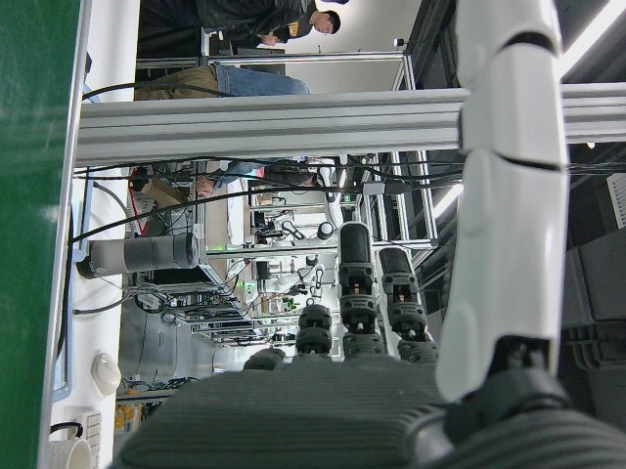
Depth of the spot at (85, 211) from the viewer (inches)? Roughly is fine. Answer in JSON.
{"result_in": 32}
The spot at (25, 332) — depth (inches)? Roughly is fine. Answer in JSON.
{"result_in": 10}
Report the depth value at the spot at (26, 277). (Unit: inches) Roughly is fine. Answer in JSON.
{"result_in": 10}
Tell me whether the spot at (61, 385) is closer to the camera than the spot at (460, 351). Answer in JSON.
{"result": false}
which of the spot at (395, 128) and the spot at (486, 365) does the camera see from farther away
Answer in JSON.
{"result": "spot at (395, 128)"}
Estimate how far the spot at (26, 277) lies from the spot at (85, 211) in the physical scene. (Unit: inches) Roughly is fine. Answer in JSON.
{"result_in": 24}
